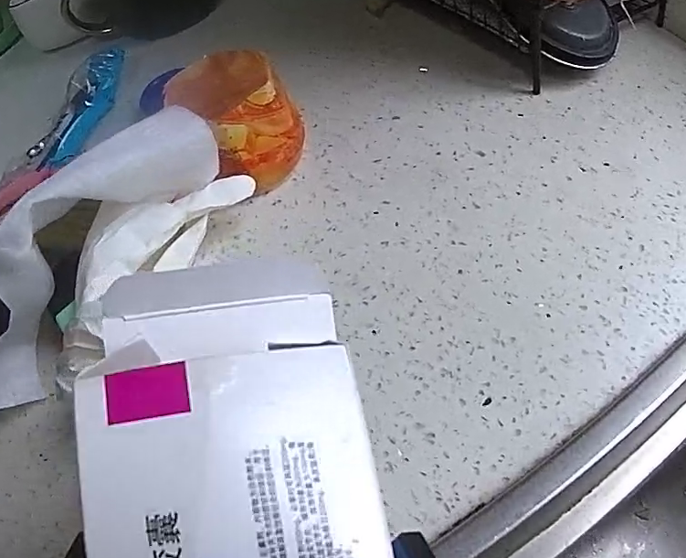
Input: When you look at this picture and think about how far things are from the camera, which would you say is nearer, the surface at 305,420 or the surface at 677,353? Tell me briefly.
Output: The surface at 305,420 is closer.
Input: Is the surface at 177,212 nearer to the point the photo was taken from than the surface at 285,475?
Output: No
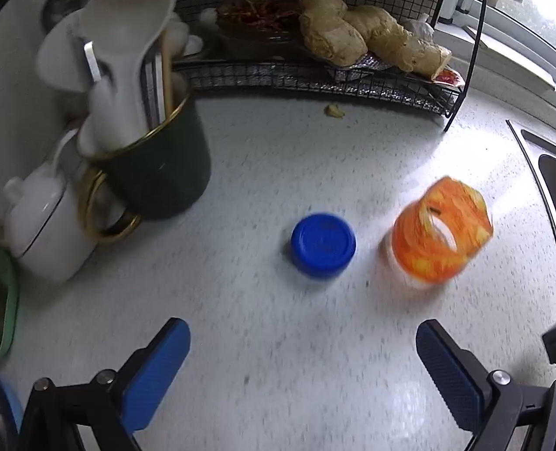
Input: When you look at this picture and think about how far things are from the camera, which would you say is nearer, the surface at 418,146 or the surface at 516,315? Tell me briefly.
Output: The surface at 516,315 is closer.
Input: Is the surface at 289,303 nearer to the point the photo was taken from than the surface at 305,206?
Output: Yes
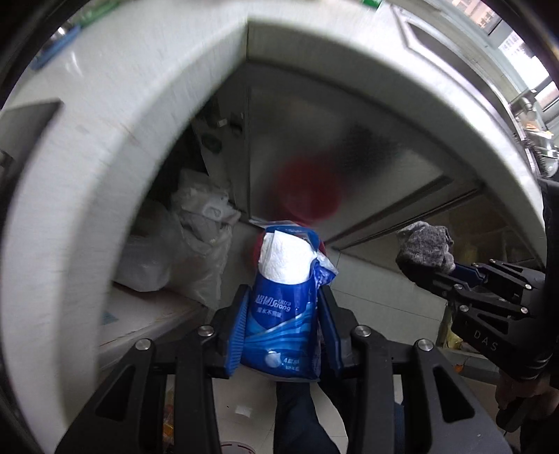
Input: When you look at this picture and think about how far things are from the camera, which would you say is nearer, the surface at 227,337 or the surface at 379,193? Tell me briefly.
Output: The surface at 227,337 is closer.
Input: Is the surface at 365,271 nearer to the point the photo was taken from than the surface at 215,253?
Output: No
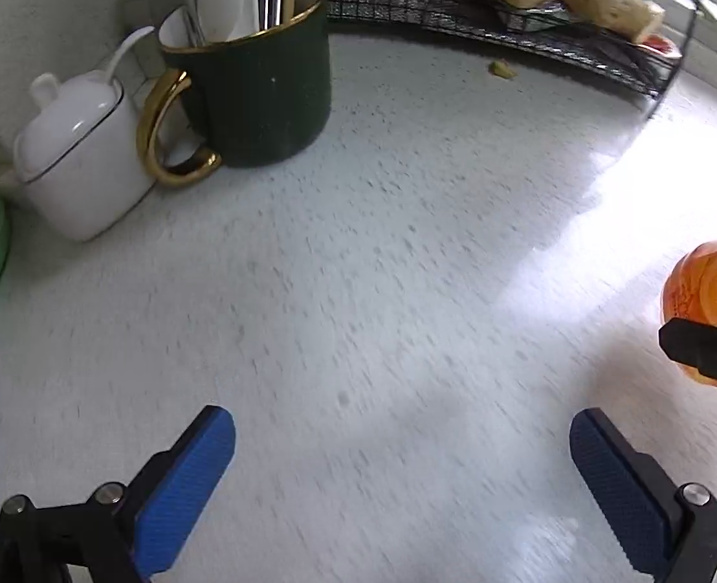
Input: Is the surface at 333,330 nearer to the point the photo was taken from than the surface at 439,160?
Output: Yes
